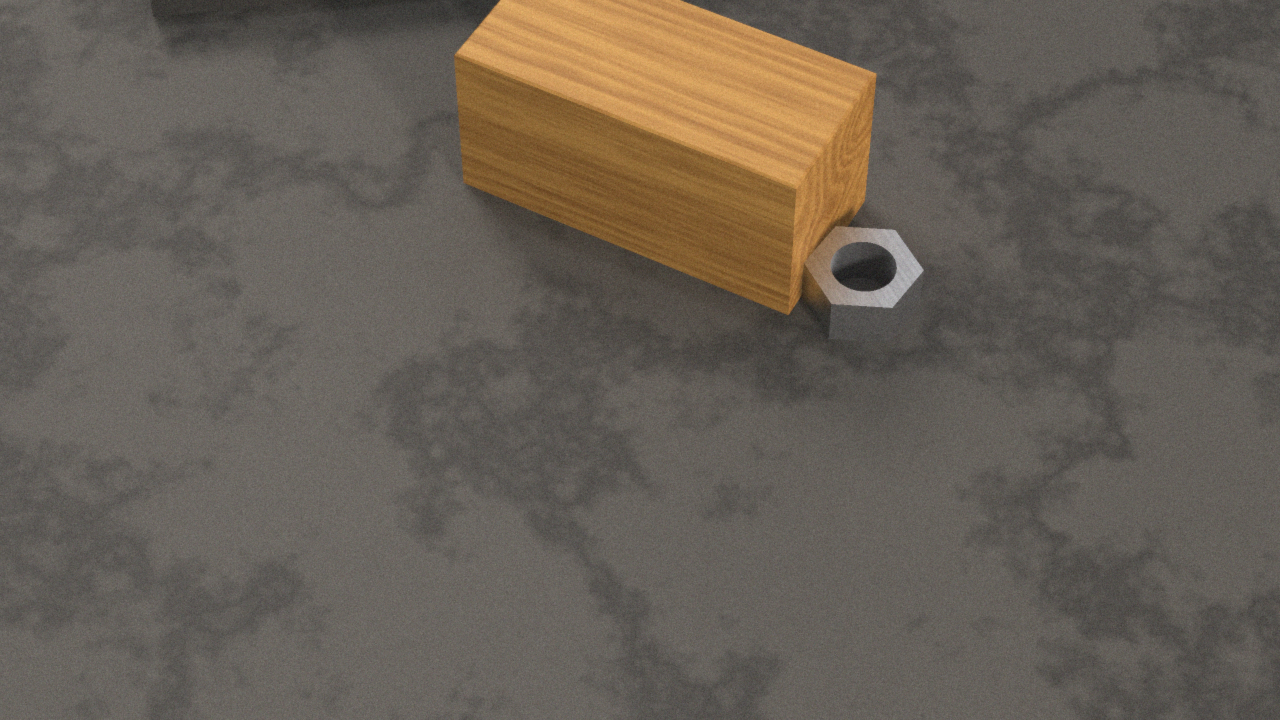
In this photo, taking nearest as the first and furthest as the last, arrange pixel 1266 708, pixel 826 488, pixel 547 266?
pixel 1266 708, pixel 826 488, pixel 547 266

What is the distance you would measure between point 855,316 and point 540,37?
0.342 feet

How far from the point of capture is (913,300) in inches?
26.50

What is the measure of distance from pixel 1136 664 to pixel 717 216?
0.487ft

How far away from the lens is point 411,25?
2.440ft

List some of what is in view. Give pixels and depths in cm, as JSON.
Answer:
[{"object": "nut", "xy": [868, 262], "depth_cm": 68.1}]

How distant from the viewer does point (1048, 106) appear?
0.724m

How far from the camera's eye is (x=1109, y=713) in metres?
0.604

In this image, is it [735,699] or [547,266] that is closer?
[735,699]

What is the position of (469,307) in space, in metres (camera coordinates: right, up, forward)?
(-0.043, 0.013, 0.679)

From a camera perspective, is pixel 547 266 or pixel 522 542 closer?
pixel 522 542

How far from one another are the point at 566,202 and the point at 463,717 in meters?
0.149

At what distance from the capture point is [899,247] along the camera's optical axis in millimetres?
674

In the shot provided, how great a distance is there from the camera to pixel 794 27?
2.438ft

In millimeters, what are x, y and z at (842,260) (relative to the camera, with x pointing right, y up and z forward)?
(51, 25, 678)

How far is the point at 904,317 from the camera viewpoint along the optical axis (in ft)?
2.209

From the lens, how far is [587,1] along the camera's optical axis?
0.681 m

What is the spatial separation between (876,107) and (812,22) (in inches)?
1.43
